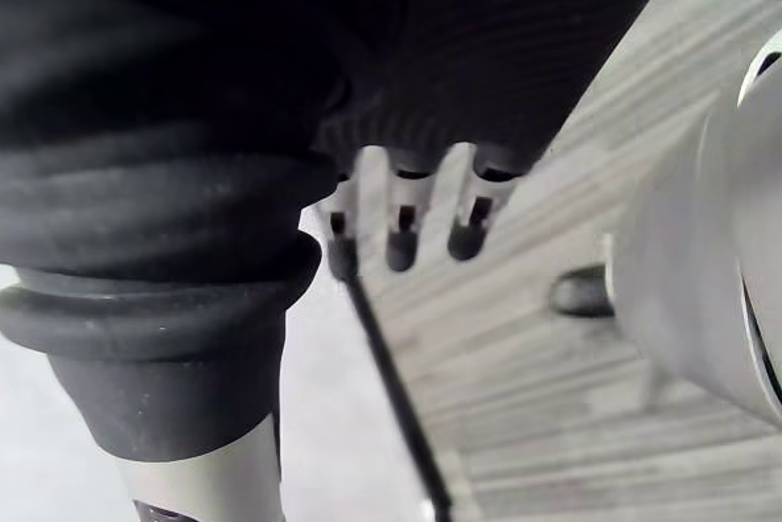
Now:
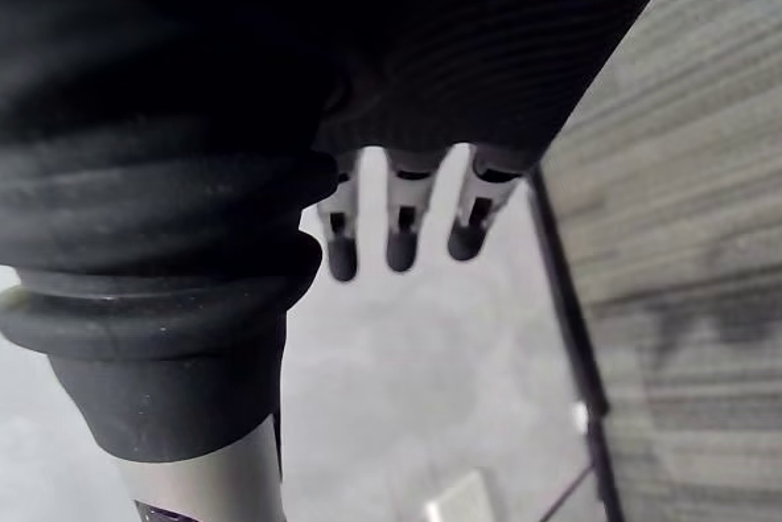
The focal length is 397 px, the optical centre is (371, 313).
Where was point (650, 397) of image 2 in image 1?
[476, 491]
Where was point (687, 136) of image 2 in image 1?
[456, 292]
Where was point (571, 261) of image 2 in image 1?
[406, 381]
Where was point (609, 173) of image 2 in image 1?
[417, 317]
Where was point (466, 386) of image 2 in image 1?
[298, 509]
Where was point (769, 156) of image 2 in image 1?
[503, 306]
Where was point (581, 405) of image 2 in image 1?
[428, 502]
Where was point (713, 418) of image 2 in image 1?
[518, 503]
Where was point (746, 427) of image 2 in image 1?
[539, 508]
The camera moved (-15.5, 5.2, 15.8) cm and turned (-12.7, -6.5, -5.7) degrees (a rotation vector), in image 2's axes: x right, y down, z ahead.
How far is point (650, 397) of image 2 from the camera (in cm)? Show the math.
Match in image 1: (476, 491)
Lens distortion: small
Without the rotation = (476, 491) rotated by (12.7, 6.5, 5.7) degrees = (503, 409)
Parallax in x = 503 - 650 = -147 px
Pixels from centre = 503 - 371 = 132 px
Depth = (focal length × move right - pixels from centre × move ahead) / parallax = (397 × (-15.5) - 132 × 15.8) / (-147) = (-6153.5 - 2085.6) / (-147) = -8239.1 / (-147) = 56.0 cm
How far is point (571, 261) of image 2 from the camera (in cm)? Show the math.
Match in image 1: (406, 381)
Lens distortion: small
Without the rotation = (406, 381) rotated by (12.7, 6.5, 5.7) degrees = (449, 298)
Parallax in x = 449 - 571 = -122 px
Pixels from centre = 449 - 371 = 78 px
Depth = (focal length × move right - pixels from centre × move ahead) / parallax = (397 × (-15.5) - 78 × 15.8) / (-122) = (-6153.5 - 1232.4) / (-122) = -7385.9 / (-122) = 60.5 cm
